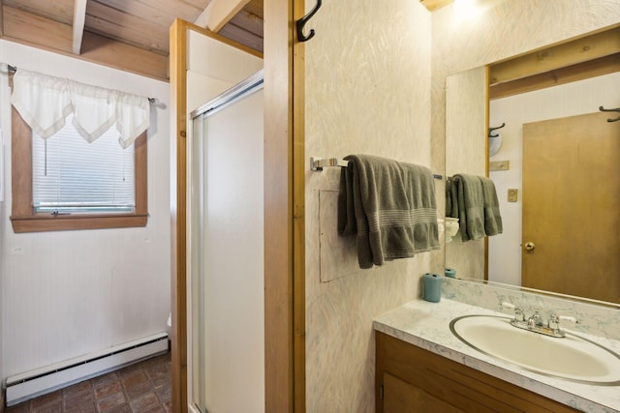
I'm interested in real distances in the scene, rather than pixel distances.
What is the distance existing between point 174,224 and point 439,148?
147 cm

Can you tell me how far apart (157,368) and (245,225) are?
68.9 inches

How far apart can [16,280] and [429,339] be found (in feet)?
8.15

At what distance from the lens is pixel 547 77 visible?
1.17 m

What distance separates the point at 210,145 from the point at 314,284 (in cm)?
93

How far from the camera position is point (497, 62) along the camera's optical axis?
1.29 metres

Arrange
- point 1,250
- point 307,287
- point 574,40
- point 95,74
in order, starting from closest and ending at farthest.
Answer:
point 307,287
point 574,40
point 1,250
point 95,74

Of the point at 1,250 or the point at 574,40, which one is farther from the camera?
the point at 1,250

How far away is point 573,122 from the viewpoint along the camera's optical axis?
1110mm

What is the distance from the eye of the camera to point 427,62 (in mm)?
1482

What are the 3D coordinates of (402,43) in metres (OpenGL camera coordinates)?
(0.42, 0.75, -1.31)

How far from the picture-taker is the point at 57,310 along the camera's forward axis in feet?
6.54

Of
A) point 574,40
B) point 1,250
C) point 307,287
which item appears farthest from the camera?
point 1,250

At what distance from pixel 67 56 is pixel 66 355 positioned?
211cm

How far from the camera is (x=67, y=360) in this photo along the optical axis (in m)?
2.01

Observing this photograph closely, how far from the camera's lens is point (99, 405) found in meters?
1.79

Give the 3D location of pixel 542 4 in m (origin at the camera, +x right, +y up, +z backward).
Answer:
(0.94, 0.82, -1.16)

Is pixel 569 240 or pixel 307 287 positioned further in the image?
pixel 569 240

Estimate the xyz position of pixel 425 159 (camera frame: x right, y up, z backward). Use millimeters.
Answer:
(603, 247, -1484)

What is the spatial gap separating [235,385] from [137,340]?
4.77 feet

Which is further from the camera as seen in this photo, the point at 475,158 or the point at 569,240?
the point at 475,158

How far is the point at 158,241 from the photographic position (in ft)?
7.98

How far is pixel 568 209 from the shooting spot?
1129 mm
